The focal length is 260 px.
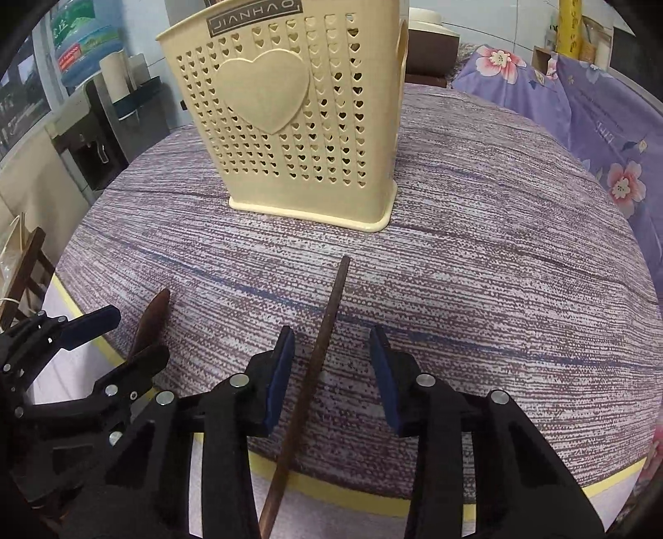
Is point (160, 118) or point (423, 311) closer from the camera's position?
point (423, 311)

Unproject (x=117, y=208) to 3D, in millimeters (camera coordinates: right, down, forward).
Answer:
(-279, -76, 237)

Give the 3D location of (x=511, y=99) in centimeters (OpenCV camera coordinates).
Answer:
(43.1, -40.2, 39.4)

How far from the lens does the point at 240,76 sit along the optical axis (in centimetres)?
9.7

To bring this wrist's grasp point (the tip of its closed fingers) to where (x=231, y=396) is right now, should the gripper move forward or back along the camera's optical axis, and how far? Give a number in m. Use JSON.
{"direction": "back", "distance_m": 0.060}

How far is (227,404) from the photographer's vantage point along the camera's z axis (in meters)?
0.07

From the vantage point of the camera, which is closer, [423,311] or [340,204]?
[423,311]

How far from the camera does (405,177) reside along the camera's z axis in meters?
0.20

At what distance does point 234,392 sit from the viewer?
71 millimetres

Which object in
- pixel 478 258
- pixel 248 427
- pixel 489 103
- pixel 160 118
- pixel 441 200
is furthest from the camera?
pixel 160 118

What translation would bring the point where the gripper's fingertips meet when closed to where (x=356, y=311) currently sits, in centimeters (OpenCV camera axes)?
(1.2, -1.3, 0.8)

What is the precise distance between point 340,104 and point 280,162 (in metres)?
0.06

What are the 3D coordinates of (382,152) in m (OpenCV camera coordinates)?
(0.026, -0.060, 0.122)

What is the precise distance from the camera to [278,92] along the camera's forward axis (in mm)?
102

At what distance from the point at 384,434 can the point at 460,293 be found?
0.09 m

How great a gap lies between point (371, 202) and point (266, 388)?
119mm

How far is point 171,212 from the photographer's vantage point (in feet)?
0.68

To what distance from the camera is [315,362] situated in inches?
4.76

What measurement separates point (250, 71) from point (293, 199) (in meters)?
0.09

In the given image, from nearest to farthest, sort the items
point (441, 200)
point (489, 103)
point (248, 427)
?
point (248, 427)
point (441, 200)
point (489, 103)

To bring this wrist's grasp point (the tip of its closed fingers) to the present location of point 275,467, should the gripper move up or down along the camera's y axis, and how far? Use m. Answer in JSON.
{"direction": "down", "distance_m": 0.058}

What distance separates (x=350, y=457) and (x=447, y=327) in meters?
0.08

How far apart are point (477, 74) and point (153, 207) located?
70.7 cm

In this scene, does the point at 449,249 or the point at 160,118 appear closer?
the point at 449,249

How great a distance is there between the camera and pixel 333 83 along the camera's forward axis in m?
0.09

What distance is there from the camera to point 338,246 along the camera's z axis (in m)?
0.16

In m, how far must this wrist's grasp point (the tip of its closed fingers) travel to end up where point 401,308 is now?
0.04
